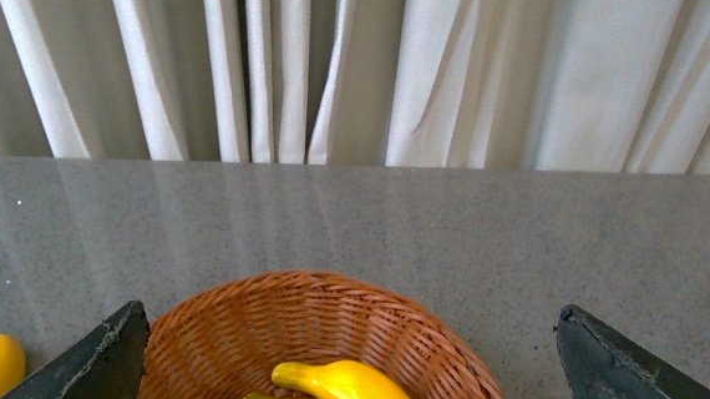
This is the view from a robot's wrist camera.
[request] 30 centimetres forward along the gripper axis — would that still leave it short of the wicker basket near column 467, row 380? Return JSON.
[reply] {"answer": false}
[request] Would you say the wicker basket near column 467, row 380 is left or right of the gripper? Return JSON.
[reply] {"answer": "right"}
